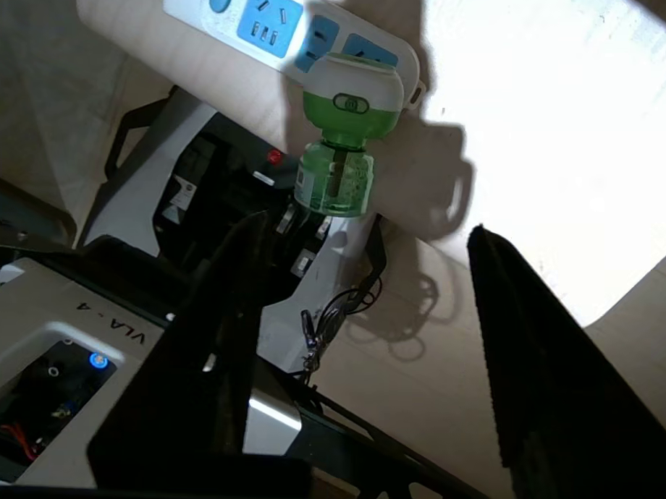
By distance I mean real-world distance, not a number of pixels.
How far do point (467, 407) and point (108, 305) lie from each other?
1210 mm

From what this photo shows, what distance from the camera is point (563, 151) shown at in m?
0.332

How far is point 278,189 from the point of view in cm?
94.2

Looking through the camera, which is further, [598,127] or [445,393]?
[445,393]

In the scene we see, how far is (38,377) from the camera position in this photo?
40.4cm

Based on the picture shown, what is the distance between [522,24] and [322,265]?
0.674 meters

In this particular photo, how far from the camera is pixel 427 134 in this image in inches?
13.34

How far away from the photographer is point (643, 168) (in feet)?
1.081

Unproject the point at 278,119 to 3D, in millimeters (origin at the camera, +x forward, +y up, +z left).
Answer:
(348, 97, 41)

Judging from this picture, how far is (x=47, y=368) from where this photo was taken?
0.402m

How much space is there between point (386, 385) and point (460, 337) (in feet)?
0.920

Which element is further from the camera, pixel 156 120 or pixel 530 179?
pixel 156 120

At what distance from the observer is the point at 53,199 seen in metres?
1.269

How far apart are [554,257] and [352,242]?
0.560 metres

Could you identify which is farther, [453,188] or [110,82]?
[110,82]

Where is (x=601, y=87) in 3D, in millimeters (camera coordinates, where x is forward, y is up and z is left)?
(313, 109, -180)

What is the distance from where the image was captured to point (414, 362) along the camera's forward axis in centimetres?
133.1

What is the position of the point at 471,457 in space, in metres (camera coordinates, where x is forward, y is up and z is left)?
(1.446, -0.652, -0.432)

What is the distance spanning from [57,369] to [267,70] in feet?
1.022

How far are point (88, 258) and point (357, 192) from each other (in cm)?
32.2

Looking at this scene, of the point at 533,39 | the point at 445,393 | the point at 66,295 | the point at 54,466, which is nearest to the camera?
the point at 54,466

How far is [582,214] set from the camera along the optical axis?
347mm

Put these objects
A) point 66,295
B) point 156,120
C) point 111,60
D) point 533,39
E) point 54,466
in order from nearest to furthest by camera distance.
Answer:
point 54,466 → point 533,39 → point 66,295 → point 156,120 → point 111,60
